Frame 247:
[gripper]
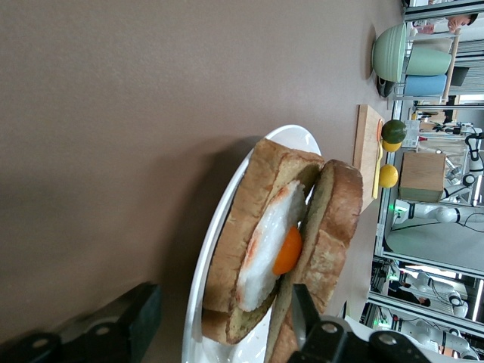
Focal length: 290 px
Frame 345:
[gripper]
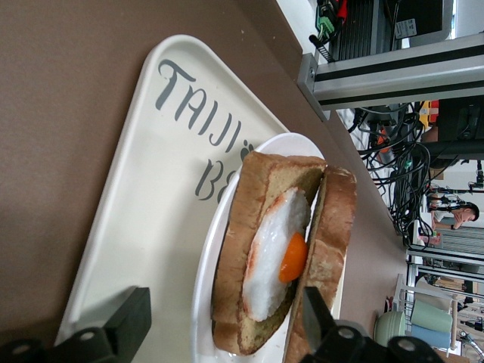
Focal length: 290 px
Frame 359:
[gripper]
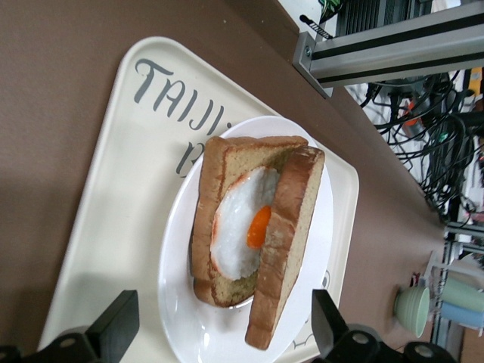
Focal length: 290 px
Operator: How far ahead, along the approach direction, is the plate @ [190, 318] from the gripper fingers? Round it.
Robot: Around 2 in to go.
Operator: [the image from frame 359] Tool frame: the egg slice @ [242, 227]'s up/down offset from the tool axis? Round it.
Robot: 1 in up in the wrist view.
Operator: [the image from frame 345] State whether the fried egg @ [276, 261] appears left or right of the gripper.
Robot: Right, no doubt.
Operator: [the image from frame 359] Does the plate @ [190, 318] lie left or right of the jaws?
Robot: The answer is left.
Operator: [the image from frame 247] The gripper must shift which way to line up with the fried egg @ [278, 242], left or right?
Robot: Going by the photo, right.
